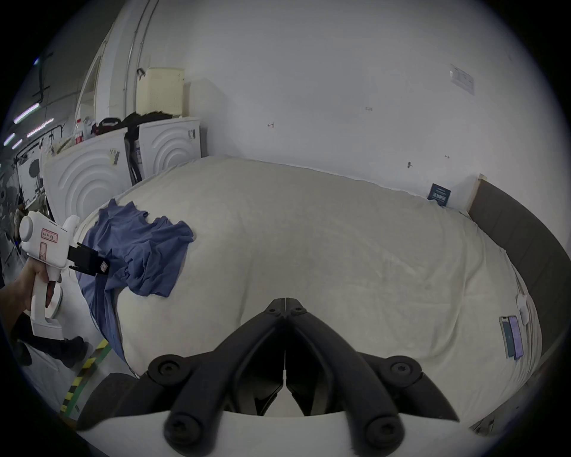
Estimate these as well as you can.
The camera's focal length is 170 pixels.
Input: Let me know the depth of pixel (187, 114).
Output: 1.219 metres
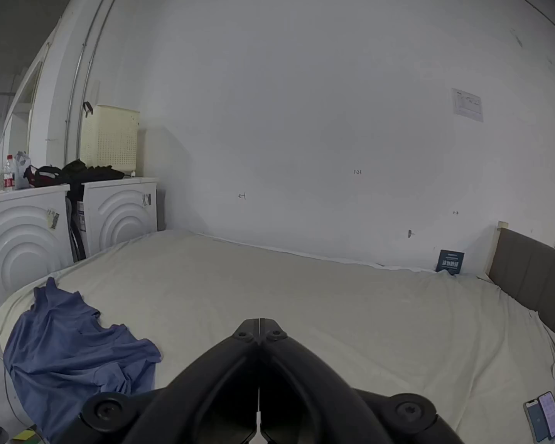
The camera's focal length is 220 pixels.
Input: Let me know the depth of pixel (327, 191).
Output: 1.159 metres
